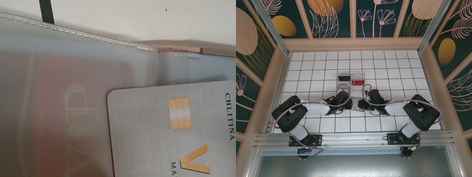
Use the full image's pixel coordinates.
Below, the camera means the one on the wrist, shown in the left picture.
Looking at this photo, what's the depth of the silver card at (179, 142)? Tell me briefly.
The camera is 10.4 centimeters from the silver card at (179, 142).
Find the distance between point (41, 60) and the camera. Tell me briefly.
I'd estimate 8.7 centimeters.
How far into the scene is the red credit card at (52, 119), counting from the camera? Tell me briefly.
It's roughly 8.7 centimeters from the lens.
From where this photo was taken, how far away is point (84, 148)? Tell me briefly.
About 9.0 centimeters.
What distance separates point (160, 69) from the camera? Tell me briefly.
10.6 centimeters.
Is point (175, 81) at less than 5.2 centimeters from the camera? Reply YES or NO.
NO
